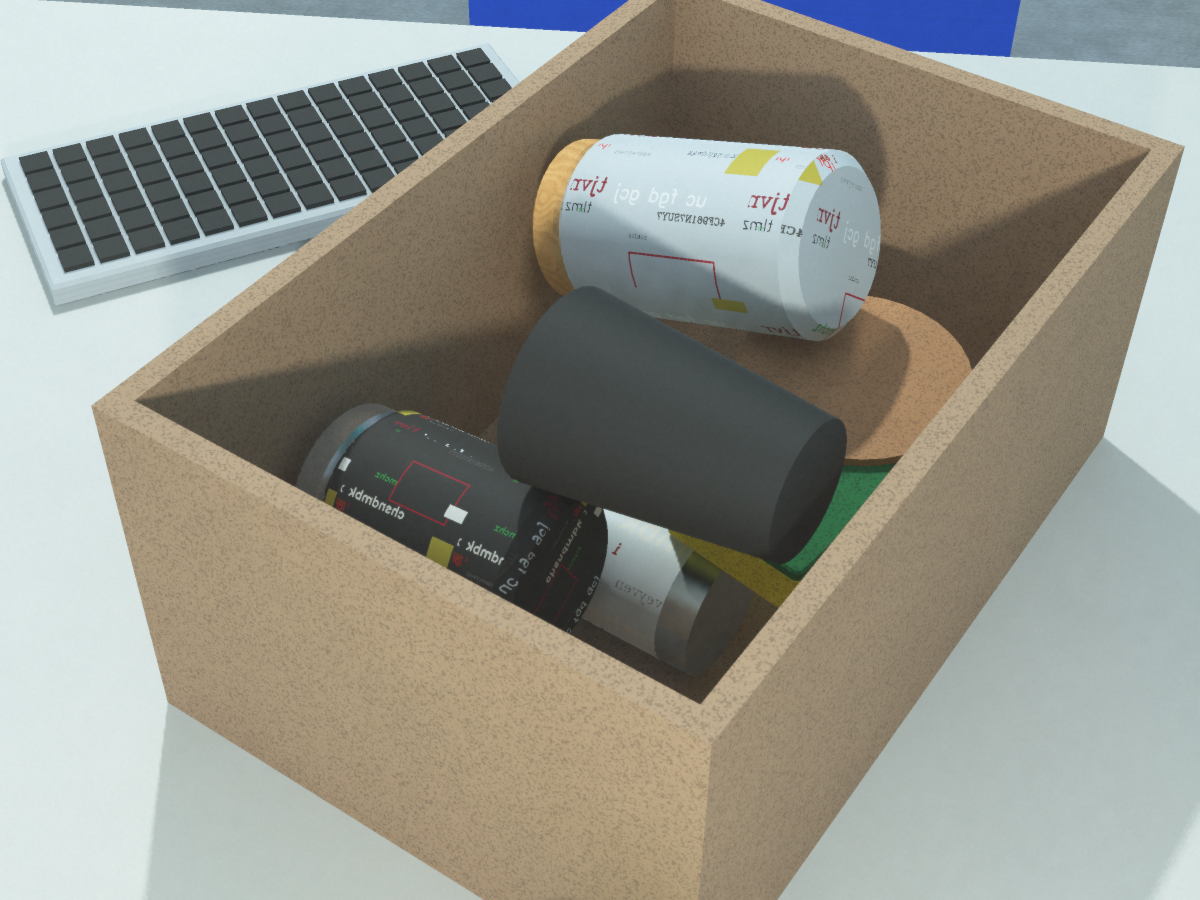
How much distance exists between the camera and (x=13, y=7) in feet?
3.805

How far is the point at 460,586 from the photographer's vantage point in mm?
575

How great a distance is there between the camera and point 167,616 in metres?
0.703

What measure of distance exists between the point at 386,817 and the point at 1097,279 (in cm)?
35.4

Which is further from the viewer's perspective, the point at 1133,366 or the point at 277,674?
the point at 1133,366

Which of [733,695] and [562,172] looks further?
[562,172]

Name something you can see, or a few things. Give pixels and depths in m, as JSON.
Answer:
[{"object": "jar", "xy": [460, 508], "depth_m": 0.686}]

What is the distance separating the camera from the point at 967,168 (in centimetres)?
81.6

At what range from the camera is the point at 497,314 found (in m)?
0.835

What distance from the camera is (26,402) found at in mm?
888

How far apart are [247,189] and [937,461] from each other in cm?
50.5

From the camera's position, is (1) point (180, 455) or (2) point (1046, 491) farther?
(2) point (1046, 491)

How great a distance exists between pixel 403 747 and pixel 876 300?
294mm

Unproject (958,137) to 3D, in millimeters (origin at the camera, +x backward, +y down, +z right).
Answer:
(-809, -142, 162)

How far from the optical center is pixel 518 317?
85.4 centimetres

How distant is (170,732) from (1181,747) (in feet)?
1.378

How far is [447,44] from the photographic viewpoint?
1.131 m

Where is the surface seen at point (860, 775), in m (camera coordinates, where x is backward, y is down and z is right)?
(-0.723, 0.132, 0.105)
